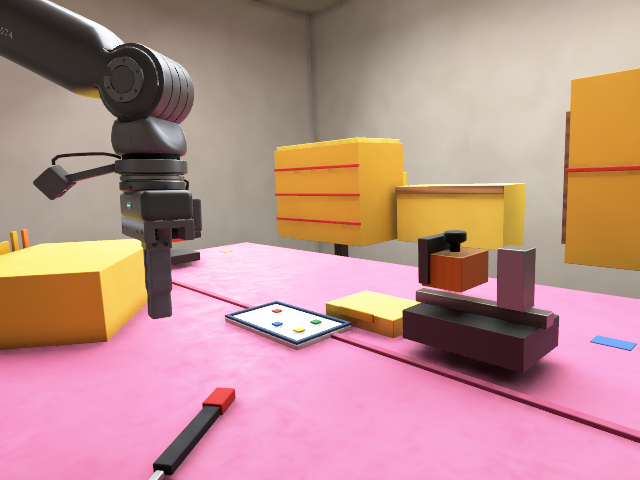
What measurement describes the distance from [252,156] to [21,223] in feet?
5.16

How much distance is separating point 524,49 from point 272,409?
8.435 feet

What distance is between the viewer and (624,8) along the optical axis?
211.5cm

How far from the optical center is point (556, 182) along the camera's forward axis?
2.43 m

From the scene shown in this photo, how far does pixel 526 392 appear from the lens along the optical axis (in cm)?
60.1

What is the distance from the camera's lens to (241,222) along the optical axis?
3.37 m

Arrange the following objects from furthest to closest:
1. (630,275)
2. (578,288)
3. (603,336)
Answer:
1. (578,288)
2. (630,275)
3. (603,336)

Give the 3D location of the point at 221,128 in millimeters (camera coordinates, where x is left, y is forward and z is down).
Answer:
(706, 3190, -800)

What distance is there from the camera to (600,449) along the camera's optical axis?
0.47 m

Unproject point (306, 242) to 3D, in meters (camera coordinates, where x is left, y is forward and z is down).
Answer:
(0.116, 3.828, 0.022)

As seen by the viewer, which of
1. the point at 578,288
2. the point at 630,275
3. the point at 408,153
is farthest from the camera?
the point at 408,153

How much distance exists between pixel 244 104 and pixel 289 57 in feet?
1.98

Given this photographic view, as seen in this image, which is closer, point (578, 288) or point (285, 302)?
point (285, 302)

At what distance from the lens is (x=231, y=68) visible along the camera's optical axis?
126.28 inches

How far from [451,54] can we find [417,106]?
380mm

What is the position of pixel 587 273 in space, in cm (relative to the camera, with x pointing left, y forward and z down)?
(-143.0, 237.8, 17.9)

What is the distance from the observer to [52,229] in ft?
8.26

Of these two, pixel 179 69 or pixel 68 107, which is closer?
pixel 179 69

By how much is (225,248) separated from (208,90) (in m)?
1.61

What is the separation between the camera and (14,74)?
2341 mm

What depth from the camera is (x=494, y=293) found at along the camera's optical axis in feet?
3.55

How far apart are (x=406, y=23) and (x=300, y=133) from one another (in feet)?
3.83

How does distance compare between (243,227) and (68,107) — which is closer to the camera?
(68,107)
